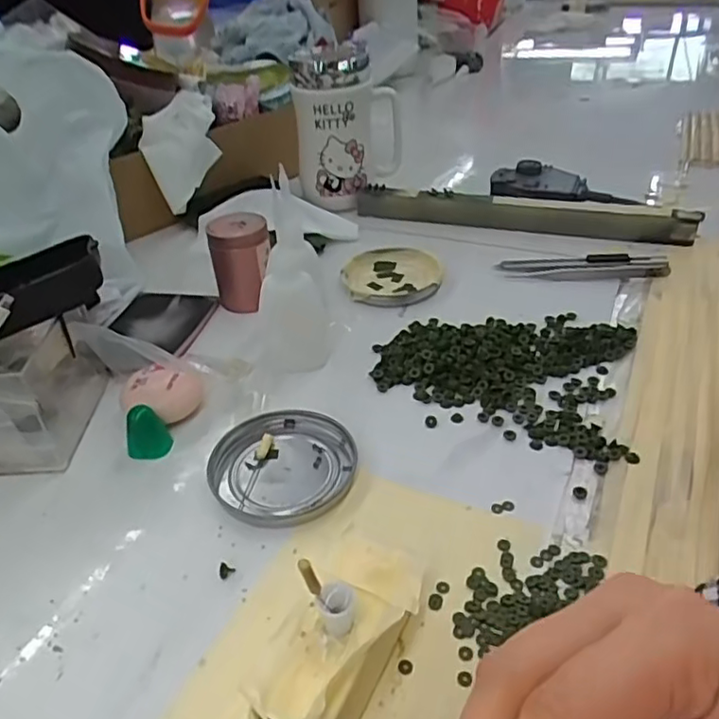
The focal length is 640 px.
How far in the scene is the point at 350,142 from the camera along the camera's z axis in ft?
1.951

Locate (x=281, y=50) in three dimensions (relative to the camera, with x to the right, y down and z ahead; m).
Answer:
(-0.103, -0.409, 0.845)

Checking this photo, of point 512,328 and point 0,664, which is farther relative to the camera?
point 512,328

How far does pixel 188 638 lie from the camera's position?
276mm

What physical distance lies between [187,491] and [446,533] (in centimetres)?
13.9

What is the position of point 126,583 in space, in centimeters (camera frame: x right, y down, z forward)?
(-11.0, 10.5, 30.1)

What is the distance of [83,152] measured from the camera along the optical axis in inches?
19.73

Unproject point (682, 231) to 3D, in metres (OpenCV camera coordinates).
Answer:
(0.270, -0.107, 0.534)

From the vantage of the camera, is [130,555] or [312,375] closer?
[130,555]

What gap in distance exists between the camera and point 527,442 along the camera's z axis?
0.361 metres

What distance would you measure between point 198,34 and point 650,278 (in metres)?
0.827

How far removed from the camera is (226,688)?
256mm

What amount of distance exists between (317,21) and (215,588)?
838mm

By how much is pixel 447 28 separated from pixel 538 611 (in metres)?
1.050

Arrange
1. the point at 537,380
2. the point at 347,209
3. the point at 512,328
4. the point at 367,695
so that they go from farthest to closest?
the point at 347,209 → the point at 512,328 → the point at 537,380 → the point at 367,695

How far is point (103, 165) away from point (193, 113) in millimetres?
116

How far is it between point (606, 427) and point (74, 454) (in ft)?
1.010

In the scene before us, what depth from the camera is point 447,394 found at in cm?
39.5

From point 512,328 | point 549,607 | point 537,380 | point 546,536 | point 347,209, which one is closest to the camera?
point 549,607

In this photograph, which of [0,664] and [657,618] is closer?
[657,618]

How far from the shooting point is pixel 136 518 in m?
0.332

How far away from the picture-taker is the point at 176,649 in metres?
0.272

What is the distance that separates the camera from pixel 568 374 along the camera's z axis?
405 mm
